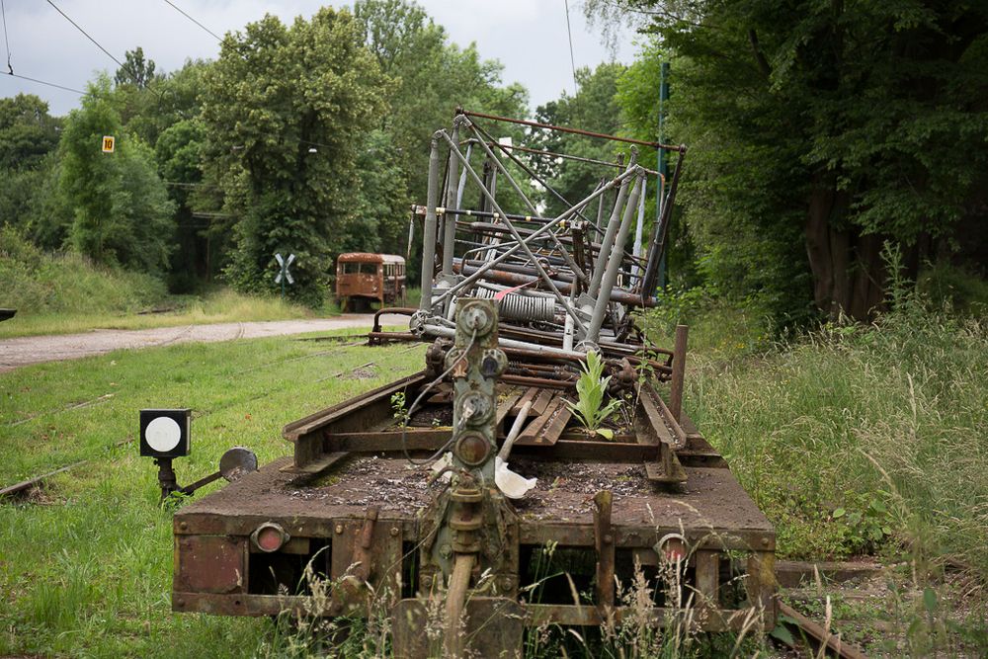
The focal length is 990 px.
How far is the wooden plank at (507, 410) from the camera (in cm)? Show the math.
Edges: (516, 388), (499, 432)
Actual size ≈ 25.6 cm
Size in the image = √((516 - 499)² + (432 - 388)²) = 47 px
Depth = focal length · actual size / size in the image = 990 · 25.6 / 47 = 539.2 cm
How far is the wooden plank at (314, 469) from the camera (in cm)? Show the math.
Edges: (281, 473), (350, 454)
Actual size ≈ 31.2 cm
Size in the image = √((350 - 281)² + (473 - 454)²) = 72 px
Depth = focal length · actual size / size in the image = 990 · 31.2 / 72 = 429.0 cm
